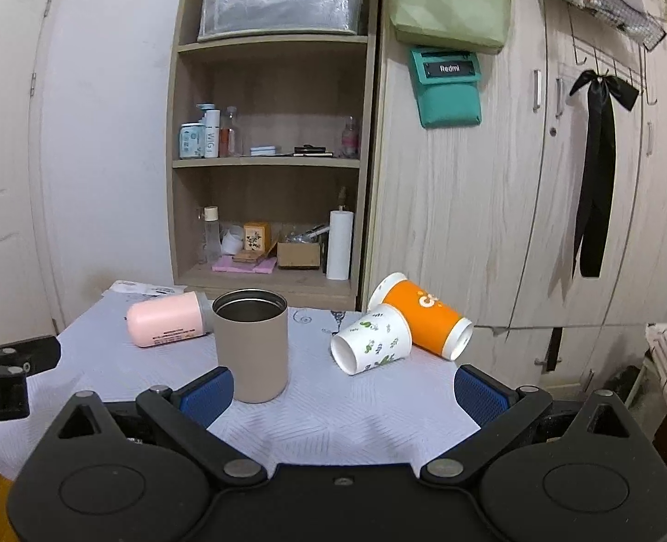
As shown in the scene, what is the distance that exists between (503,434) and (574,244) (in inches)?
30.43

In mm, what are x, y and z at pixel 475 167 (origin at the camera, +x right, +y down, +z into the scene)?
(297, -221, 658)

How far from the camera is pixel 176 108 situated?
706mm

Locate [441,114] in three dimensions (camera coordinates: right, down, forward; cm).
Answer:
(20.9, -31.1, 60.4)

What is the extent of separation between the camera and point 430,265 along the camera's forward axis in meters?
0.736

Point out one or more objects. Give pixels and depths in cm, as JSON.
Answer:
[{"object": "white patterned paper cup", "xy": [371, 338], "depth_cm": 37.6}, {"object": "wardrobe", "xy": [531, 179], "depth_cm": 65.6}, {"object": "pink cup", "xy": [168, 319], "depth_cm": 39.6}, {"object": "beige cup", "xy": [251, 344], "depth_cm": 30.0}, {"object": "orange paper cup", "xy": [423, 323], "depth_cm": 42.3}, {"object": "hanging black ribbon", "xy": [595, 175], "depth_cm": 53.9}]

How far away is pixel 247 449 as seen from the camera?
26.9 cm

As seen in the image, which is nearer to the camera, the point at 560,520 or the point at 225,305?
the point at 560,520

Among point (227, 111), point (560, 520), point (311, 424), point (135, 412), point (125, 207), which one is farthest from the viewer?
point (125, 207)

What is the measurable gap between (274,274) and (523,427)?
854mm

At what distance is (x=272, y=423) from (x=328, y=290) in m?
0.537

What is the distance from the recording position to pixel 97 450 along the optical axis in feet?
0.165

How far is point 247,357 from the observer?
0.305m

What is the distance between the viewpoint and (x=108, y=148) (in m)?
1.029

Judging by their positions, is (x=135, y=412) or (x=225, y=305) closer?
(x=135, y=412)

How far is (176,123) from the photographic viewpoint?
721mm

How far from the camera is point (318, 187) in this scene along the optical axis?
101.0 centimetres

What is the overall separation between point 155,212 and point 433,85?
100.8 centimetres
